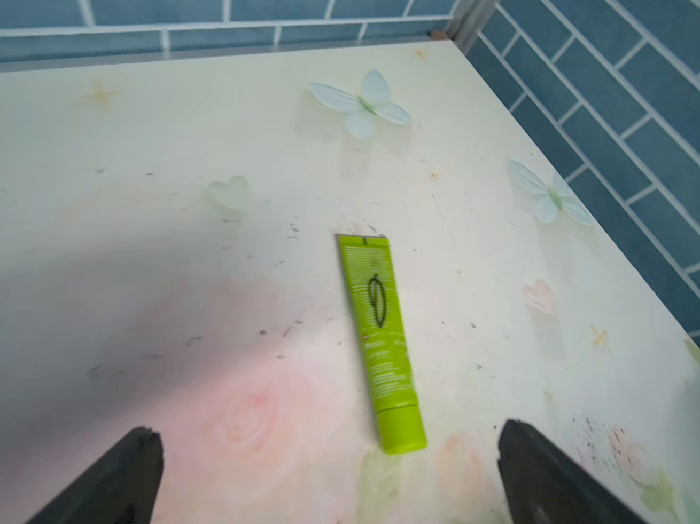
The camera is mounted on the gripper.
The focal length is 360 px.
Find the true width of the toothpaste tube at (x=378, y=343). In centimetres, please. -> approximately 3.2 centimetres
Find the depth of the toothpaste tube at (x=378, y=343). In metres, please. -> approximately 0.249 metres
